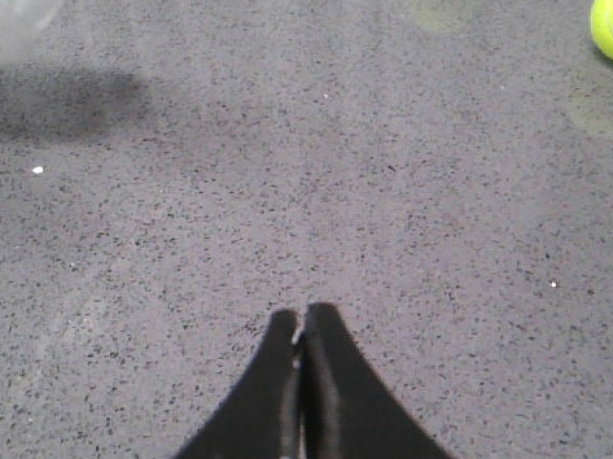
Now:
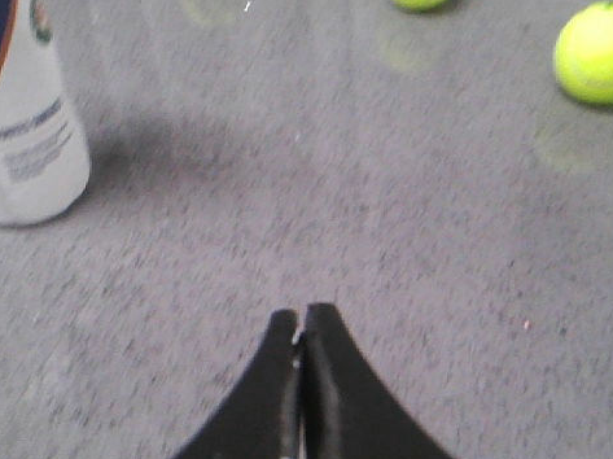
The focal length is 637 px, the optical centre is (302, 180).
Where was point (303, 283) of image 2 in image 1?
[331, 240]
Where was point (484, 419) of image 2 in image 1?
[508, 373]
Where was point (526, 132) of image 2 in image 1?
[559, 95]
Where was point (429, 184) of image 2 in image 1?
[459, 145]
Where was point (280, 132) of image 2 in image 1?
[309, 91]
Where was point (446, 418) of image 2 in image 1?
[471, 371]
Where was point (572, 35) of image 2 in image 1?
out of view
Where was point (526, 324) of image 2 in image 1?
[553, 285]
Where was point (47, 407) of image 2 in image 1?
[84, 349]
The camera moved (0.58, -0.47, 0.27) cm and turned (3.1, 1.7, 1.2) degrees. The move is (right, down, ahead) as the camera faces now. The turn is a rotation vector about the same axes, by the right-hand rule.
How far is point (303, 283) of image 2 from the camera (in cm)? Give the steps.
Match in image 1: (331, 240)
Lens distortion: small
Without the rotation = (331, 240) rotated by (-3.1, -1.7, -1.2) degrees = (314, 274)
Disparity in x = 314 - 303 = 11 px
Pixels from centre = 314 - 302 = 12 px
Depth = (focal length · move right - pixels from centre · move ahead) / disparity = (637 · 0.58 - 12 · 0.27) / 11 = (369.46 - 3.24) / 11 = 366.22 / 11 = 33.3 cm
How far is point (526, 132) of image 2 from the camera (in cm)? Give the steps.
Match in image 1: (559, 95)
Lens distortion: small
Without the rotation = (559, 95) rotated by (-3.1, -1.7, -1.2) degrees = (534, 126)
Disparity in x = 534 - 526 = 8 px, too small to triangulate
Depth by eye ≈ 43.4 cm
